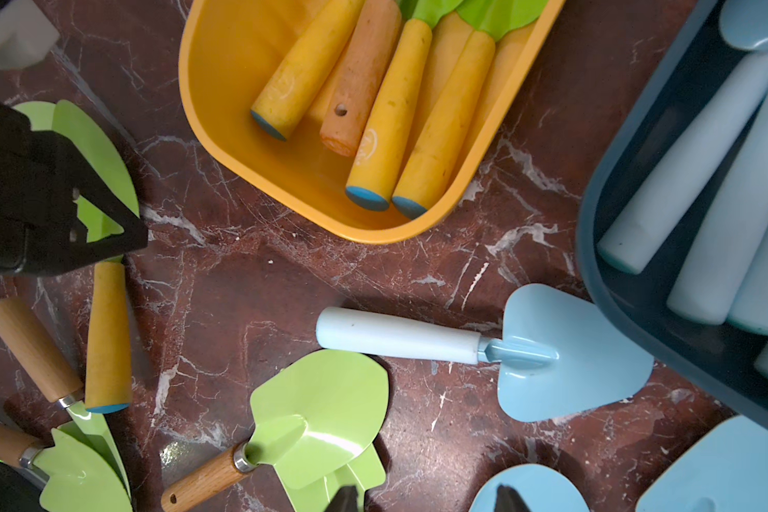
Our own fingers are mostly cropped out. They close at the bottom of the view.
How far is the blue box at (628, 290) from the end of the gripper fingers? Tell me briefly.
Looks like 165 mm.
